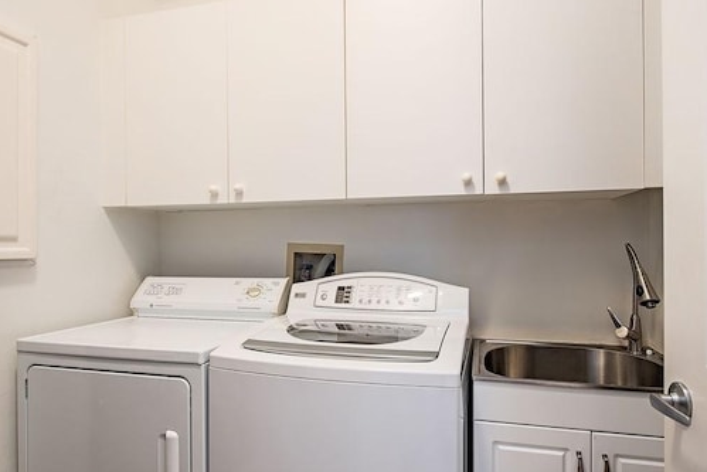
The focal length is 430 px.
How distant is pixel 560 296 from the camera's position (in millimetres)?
1706

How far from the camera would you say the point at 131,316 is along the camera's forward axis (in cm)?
190

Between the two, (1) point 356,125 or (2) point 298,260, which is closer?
(1) point 356,125

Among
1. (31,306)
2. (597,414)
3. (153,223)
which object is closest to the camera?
(597,414)

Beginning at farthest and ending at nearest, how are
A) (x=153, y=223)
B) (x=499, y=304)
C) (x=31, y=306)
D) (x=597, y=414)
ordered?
(x=153, y=223) → (x=499, y=304) → (x=31, y=306) → (x=597, y=414)

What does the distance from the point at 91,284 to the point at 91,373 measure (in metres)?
0.55

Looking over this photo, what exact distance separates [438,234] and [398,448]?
1.00 metres

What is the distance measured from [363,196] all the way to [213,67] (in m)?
0.78

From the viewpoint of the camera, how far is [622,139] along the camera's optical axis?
130 centimetres

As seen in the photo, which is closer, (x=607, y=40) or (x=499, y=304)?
(x=607, y=40)

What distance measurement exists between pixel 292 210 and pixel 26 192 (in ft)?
3.24

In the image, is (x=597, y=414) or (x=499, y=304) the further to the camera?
(x=499, y=304)

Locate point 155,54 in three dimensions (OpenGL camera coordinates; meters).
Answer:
(-0.79, 0.72, -1.72)

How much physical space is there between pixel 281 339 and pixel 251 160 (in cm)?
70

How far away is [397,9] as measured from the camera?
1.48 m

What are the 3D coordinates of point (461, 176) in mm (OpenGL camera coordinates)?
(360, 197, -1423)

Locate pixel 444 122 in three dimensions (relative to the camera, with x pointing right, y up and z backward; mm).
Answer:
(305, 380, -1437)

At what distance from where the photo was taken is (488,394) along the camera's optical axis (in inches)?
49.3

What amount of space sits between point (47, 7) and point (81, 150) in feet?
1.66

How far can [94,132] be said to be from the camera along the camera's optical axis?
68.9 inches

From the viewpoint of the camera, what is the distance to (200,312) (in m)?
1.78

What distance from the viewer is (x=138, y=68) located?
5.71ft

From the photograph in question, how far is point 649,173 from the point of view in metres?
1.27
